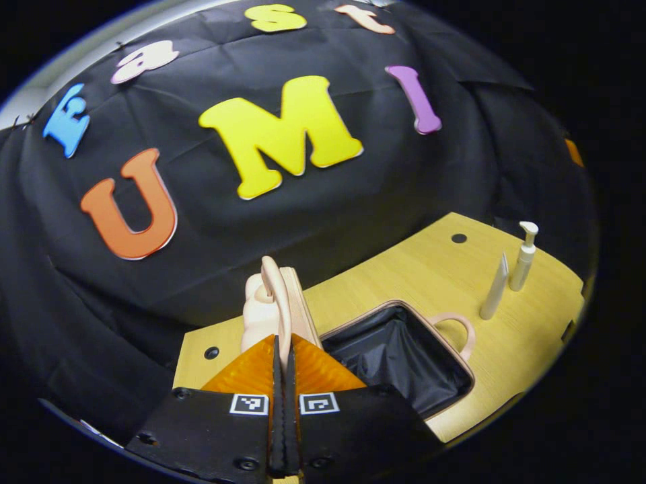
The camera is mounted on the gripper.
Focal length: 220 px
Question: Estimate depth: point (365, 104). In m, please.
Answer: 0.451 metres, roughly.

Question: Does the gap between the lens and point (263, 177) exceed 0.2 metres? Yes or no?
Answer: yes

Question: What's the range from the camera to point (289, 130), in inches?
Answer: Looks like 17.1 inches.

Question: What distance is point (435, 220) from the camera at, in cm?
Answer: Maybe 68.6 centimetres.

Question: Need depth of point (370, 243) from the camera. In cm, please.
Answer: 62.9 centimetres.

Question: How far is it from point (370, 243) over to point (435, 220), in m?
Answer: Somewhere around 0.287 metres.

